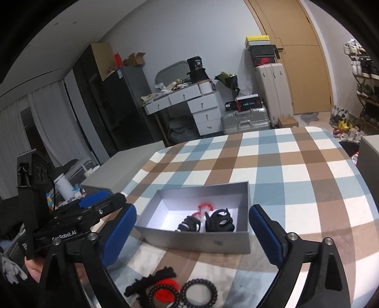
**Question:** Estimate the camera's range to the grey open box at column 201, row 239. Give it in metres. Answer in a sentence.
**Answer:** It's about 0.18 m away.

**Question:** Estimate the camera's range to the black scrunchie at column 151, row 279. Give it in metres. Answer in a sentence.
**Answer:** It's about 0.17 m away.

**Question:** Estimate the camera's range to the spot at column 109, row 157. Give it in metres. Answer in a sentence.
**Answer:** It's about 2.64 m away.

